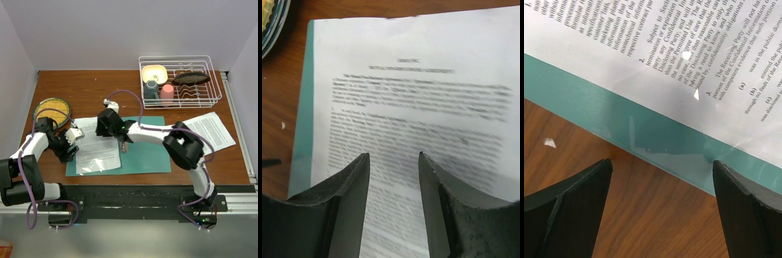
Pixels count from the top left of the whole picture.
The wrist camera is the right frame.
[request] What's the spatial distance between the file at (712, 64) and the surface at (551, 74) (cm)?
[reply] I get 10.3 cm.
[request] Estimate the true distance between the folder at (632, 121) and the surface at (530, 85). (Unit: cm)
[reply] It comes to 6.9 cm.
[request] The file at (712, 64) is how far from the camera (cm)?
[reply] Its depth is about 12.9 cm.
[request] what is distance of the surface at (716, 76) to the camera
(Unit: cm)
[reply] Looks like 13.2 cm.
